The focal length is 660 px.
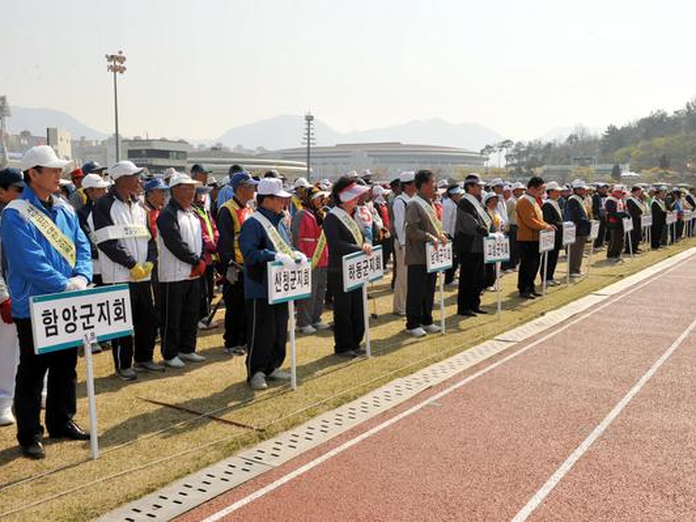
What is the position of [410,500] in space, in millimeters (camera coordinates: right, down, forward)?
(425, 1638, 4489)

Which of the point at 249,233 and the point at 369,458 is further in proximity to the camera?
the point at 249,233

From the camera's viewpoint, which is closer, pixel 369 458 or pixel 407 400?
pixel 369 458

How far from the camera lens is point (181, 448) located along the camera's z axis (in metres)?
5.39

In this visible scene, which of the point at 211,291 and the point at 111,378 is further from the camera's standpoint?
the point at 211,291

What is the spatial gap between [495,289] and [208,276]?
6.33m

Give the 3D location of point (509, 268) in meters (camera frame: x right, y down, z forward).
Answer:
(4.23, 0.21, 17.17)

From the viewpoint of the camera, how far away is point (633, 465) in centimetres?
510

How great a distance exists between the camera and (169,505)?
4400mm

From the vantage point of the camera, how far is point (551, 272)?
49.0 feet

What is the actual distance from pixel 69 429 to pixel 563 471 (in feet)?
13.3

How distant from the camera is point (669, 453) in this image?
210 inches

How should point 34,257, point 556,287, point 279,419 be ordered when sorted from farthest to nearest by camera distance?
point 556,287 > point 279,419 > point 34,257

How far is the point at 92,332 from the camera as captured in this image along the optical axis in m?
5.16

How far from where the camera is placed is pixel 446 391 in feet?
23.0

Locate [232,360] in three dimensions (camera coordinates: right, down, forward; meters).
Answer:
(-1.45, 1.25, 8.25)

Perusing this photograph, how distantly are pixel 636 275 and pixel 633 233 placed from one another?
5.64 meters

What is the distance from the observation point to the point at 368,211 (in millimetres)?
11349

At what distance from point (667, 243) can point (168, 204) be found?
72.5ft

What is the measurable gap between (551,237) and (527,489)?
8.81 metres

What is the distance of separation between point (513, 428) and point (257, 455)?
2.30 meters

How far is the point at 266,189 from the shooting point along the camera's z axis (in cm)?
702

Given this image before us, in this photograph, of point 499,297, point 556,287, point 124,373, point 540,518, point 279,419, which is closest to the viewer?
point 540,518
